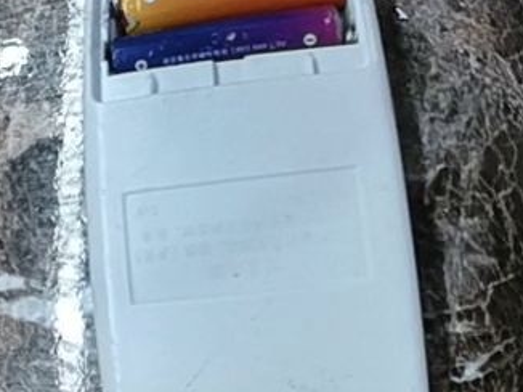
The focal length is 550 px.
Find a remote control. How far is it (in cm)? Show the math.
Pixel: (262, 313)
Endpoints: (92, 293), (414, 259)
Apparent span = sqrt((414 - 92)**2 + (293 - 259)**2) = 324 px
Actual span ~ 5.2 cm
Depth = focal length * actual span / apparent span = 550 * 5.2 / 324 = 8.8 cm
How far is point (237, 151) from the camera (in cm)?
8.8
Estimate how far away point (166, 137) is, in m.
0.09
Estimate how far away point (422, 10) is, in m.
0.11
